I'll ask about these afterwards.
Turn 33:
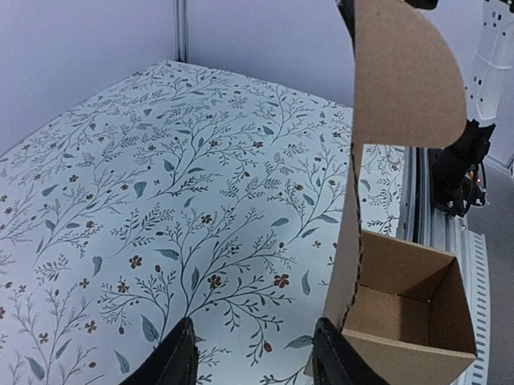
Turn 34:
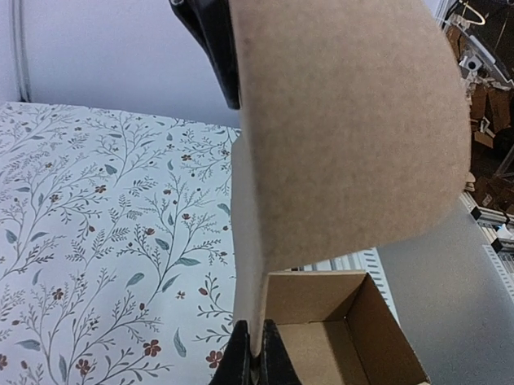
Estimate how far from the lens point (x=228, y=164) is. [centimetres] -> 49.3cm.
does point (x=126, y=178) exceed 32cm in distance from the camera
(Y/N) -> Y.
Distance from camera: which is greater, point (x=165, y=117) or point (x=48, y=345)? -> It's point (x=165, y=117).
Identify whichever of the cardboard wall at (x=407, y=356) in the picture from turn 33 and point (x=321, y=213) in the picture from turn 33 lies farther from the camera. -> Point (x=321, y=213) in the picture from turn 33 is deeper.
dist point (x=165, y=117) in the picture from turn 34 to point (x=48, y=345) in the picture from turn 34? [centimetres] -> That's roughly 50.3cm.
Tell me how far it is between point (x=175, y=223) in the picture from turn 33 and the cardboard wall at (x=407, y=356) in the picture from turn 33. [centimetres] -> About 29.2cm apart.
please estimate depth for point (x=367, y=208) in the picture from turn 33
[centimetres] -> Somewhere near 38.9cm.
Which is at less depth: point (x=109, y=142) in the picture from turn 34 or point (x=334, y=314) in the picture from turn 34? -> The nearer one is point (x=334, y=314) in the picture from turn 34.
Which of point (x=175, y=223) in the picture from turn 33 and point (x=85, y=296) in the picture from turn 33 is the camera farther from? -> That would be point (x=175, y=223) in the picture from turn 33.
